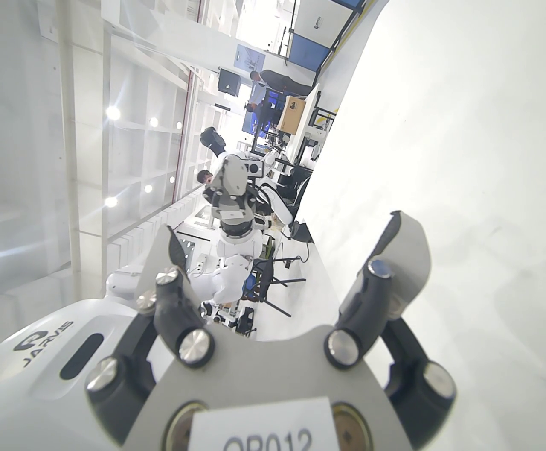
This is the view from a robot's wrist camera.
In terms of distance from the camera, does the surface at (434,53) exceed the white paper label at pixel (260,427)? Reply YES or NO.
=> YES
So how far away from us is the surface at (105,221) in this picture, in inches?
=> 140.9 inches
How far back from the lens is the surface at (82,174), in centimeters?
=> 328.1 centimeters
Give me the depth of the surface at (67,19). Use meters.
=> 2.643 meters
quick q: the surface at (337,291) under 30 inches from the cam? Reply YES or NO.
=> YES
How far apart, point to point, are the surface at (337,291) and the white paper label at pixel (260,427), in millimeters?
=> 295 millimeters
